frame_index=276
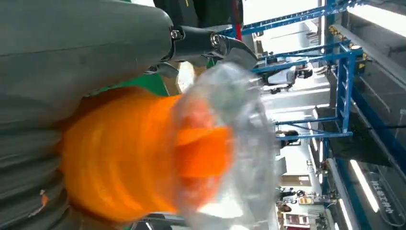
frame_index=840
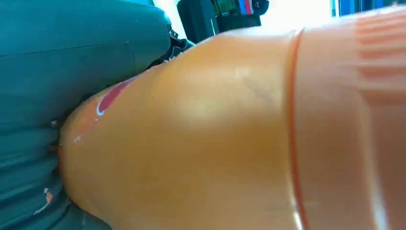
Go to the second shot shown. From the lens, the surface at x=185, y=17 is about 0.82m away.
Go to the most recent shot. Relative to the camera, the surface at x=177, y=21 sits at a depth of 0.74m.
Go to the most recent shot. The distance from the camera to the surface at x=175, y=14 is 0.73m.
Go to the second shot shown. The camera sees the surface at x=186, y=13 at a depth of 0.82m.
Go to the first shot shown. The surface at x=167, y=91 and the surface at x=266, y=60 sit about 2.41m from each other.
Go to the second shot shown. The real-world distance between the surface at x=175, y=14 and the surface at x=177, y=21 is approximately 0.02m.
